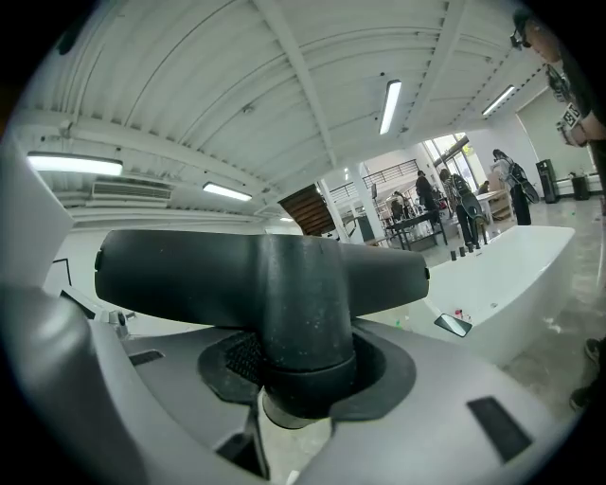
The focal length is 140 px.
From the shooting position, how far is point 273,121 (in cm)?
165.8

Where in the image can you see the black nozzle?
(265, 276)

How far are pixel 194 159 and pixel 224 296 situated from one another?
2.531 meters

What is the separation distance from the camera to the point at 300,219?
5106 mm

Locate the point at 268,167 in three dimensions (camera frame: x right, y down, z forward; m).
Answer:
(-0.803, -1.642, 2.739)

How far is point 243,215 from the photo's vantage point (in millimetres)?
4067

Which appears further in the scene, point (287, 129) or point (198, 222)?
point (198, 222)

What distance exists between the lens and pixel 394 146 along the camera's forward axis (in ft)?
9.496

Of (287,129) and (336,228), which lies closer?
(287,129)

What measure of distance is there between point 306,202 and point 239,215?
2.131 m

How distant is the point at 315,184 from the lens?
4235mm

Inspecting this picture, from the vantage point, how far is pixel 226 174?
2264mm

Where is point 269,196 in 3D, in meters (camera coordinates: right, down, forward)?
(-1.087, -1.425, 3.987)

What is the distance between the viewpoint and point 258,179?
3.049 meters

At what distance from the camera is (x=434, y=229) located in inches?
109.77

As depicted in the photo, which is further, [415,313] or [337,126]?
[337,126]

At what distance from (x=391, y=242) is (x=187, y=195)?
193.29 inches

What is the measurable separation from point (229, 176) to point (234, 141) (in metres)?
0.776
